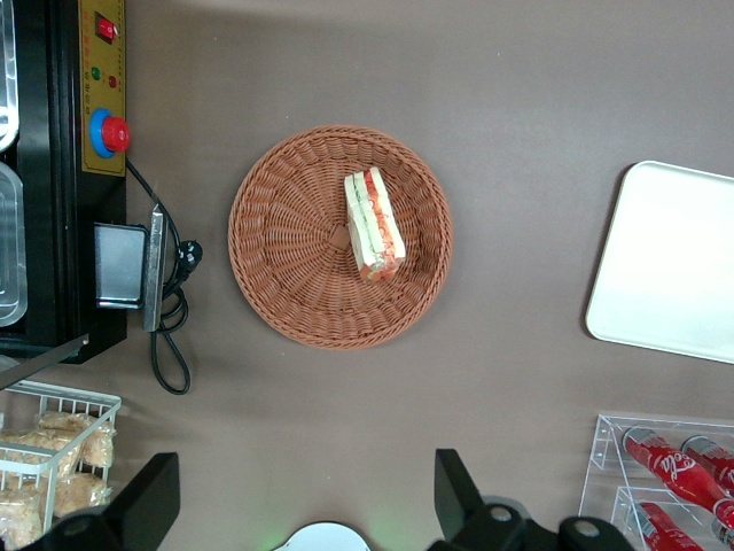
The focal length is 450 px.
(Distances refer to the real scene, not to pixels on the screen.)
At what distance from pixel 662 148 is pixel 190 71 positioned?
2.162 feet

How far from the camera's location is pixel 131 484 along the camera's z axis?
0.12m

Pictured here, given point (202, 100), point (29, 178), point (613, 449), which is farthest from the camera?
point (613, 449)

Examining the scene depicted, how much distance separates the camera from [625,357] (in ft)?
2.21

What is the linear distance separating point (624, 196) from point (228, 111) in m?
0.56

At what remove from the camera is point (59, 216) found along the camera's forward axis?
49.0cm

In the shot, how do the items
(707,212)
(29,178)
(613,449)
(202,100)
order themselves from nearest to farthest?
(29,178) → (202,100) → (707,212) → (613,449)

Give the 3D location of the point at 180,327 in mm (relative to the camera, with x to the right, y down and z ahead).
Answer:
(-275, 68, 644)

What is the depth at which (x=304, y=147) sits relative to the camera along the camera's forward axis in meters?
0.57

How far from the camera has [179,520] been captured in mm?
695

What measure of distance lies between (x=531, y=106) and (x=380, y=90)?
21.0cm

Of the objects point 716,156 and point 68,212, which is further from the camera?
point 716,156

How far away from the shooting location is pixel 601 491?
2.324 feet

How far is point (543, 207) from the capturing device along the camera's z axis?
63.3 cm

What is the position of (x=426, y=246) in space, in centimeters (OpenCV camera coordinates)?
(7.7, -4.8, 61.1)

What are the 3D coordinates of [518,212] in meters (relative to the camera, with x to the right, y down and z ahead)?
(0.212, -0.097, 0.634)

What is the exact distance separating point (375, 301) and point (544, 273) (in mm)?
251

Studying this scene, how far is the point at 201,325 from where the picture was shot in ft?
2.12

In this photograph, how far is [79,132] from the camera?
48.7cm

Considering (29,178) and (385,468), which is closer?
(29,178)

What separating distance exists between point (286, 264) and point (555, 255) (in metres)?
0.39

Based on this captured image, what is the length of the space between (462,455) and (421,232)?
0.35 m
